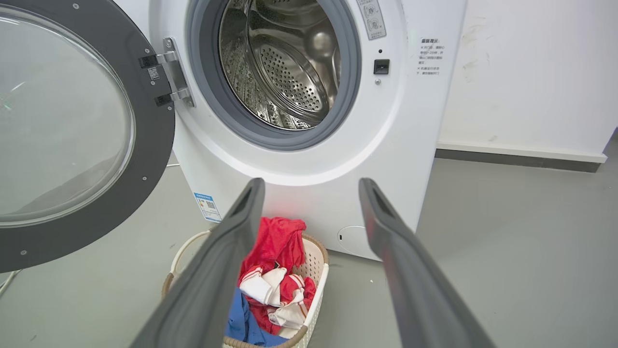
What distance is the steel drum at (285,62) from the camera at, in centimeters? 78.6 centimeters.
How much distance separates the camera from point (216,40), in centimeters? 49.2 centimeters.
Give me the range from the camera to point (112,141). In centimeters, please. 43.8 centimeters.
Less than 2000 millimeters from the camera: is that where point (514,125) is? Yes.
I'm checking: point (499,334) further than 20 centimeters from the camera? Yes.
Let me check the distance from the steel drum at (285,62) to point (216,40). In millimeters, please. 328 millimeters.
